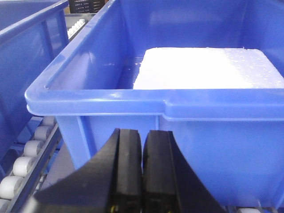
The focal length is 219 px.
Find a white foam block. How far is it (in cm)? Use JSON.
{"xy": [208, 66], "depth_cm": 40.5}
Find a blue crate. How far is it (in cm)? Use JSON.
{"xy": [155, 101], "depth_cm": 16.0}
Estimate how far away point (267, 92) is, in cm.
16.3
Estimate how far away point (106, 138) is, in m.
0.207
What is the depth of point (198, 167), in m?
0.218
